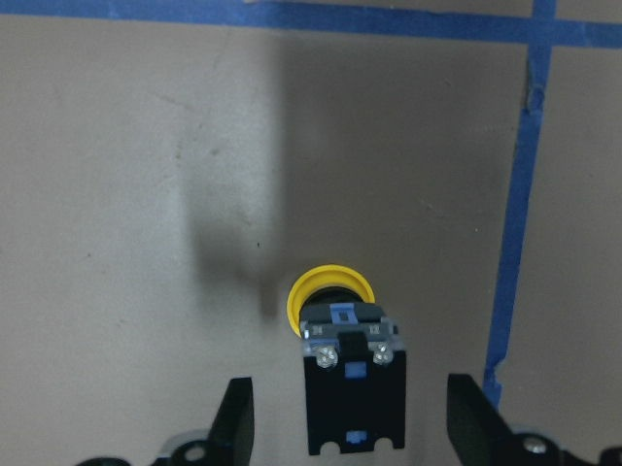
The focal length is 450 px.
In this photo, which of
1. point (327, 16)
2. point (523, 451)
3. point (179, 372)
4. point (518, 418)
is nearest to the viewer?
point (523, 451)

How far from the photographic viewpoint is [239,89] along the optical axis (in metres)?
0.180

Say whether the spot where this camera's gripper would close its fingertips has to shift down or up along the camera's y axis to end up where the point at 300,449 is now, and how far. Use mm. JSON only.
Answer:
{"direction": "down", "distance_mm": 48}

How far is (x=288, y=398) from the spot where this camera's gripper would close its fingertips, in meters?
0.063

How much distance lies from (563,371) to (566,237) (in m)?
0.069

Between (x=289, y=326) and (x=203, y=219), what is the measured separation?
61 mm

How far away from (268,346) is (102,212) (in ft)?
0.303

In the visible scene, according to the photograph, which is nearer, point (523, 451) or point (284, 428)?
point (523, 451)

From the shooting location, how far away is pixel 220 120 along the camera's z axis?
182mm

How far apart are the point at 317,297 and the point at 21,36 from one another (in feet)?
0.498

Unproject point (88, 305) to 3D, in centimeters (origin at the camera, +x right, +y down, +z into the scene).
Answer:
(-9.8, 3.1, 19.6)

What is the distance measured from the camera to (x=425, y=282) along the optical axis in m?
0.205

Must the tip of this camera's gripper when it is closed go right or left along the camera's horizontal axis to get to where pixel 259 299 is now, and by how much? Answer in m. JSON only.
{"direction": "left", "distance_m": 0.036}

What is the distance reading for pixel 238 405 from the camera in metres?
0.133

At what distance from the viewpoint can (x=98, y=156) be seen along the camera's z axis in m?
0.182

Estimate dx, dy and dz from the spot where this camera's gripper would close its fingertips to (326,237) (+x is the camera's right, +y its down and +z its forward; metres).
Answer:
(-0.007, -0.056, 0.037)

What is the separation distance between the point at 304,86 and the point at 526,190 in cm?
10.7

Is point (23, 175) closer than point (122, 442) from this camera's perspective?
Yes

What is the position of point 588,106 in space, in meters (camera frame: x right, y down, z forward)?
(0.118, -0.055, 0.192)

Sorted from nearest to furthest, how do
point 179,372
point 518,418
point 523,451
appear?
point 523,451, point 179,372, point 518,418

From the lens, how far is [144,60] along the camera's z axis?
6.88 inches

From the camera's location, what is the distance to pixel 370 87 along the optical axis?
0.602 ft

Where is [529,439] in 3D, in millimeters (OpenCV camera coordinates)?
(52, 49, 108)

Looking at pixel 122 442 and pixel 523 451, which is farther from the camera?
pixel 122 442

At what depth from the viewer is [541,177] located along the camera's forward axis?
0.198 m

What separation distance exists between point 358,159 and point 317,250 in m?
0.043

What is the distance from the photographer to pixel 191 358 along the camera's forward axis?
20.5 centimetres
